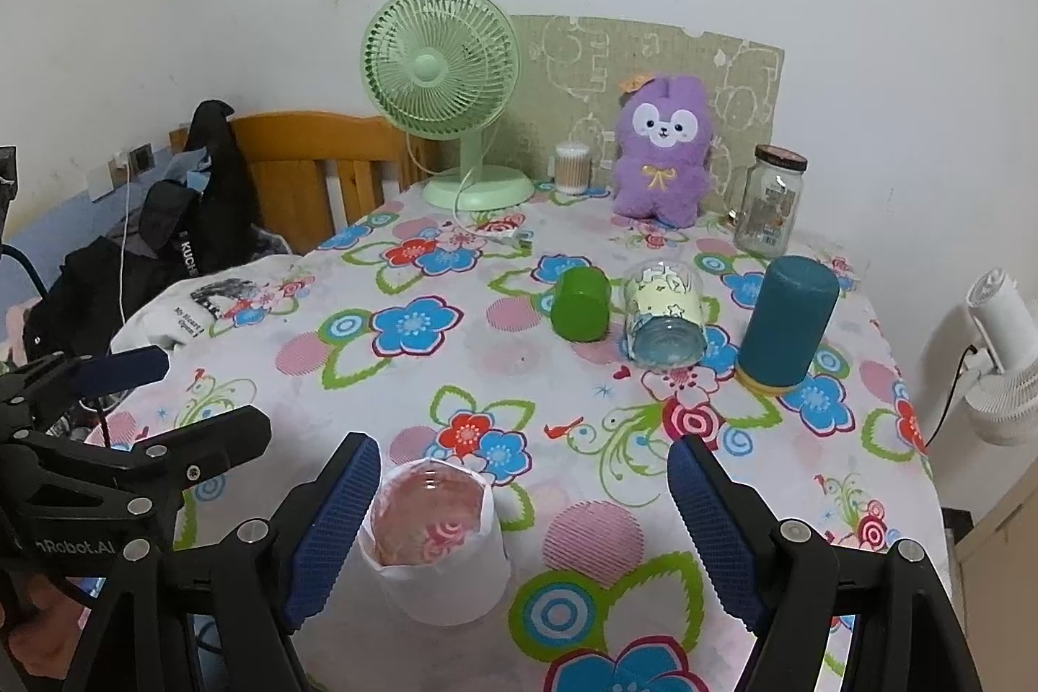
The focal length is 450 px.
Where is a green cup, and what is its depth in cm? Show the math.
Location: (580, 314)
Edge pixels: (578, 341), (582, 267)
Apparent size = sqrt((582 - 578)^2 + (341 - 267)^2) = 74 px
Real size: about 6.4 cm
Depth = focal length * real size / apparent size = 450 * 6.4 / 74 = 38.9 cm
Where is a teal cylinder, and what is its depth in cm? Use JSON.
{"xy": [800, 291], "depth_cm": 27.1}
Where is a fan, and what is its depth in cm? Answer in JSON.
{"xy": [439, 50], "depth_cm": 45.5}
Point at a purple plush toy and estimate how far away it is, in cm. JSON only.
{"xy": [663, 125], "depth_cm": 54.0}
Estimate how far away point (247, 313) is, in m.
0.416
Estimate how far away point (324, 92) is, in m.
0.768
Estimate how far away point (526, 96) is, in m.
0.659
